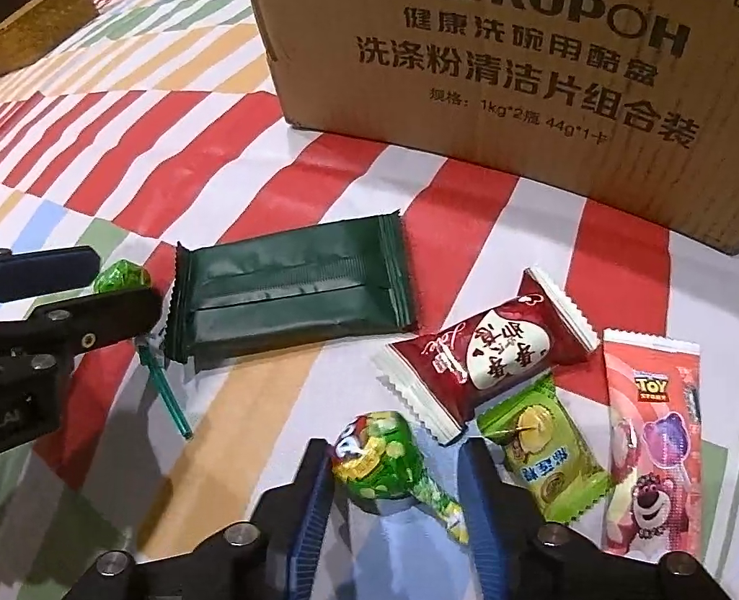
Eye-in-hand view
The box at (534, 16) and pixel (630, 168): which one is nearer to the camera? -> That's the box at (534, 16).
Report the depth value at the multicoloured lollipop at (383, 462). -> About 10.6 cm from the camera.
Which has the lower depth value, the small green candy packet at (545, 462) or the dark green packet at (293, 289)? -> Pretty sure it's the small green candy packet.
